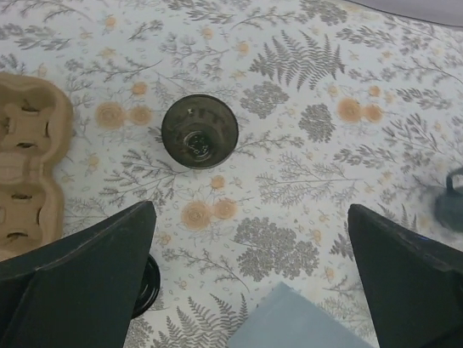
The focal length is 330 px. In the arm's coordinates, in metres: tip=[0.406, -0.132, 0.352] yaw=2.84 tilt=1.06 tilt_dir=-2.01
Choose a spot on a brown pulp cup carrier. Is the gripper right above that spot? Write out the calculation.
Brown pulp cup carrier: at (31, 113)
Going straight down, the gripper lands at: (199, 223)
Error right in the image ≈ -0.215 m
Error up in the image ≈ 0.133 m
Image right, in the arm's axes = (cos(yaw), sin(yaw)) = (cos(2.84), sin(2.84)) = (-0.955, 0.297)
Image up, in the arm's axes = (-sin(yaw), cos(yaw)) = (-0.297, -0.955)
Move = error right · image right + error up · image up = -0.215 · (-0.955, 0.297) + 0.133 · (-0.297, -0.955) = (0.166, -0.191) m
New position = tip + move = (0.406, -0.132) + (0.166, -0.191) = (0.572, -0.323) m
Distance to move = √(0.166² + (-0.191)²) = 0.253 m
Lined up (within 0.02 m)? 0.253 ≥ 0.02, so no
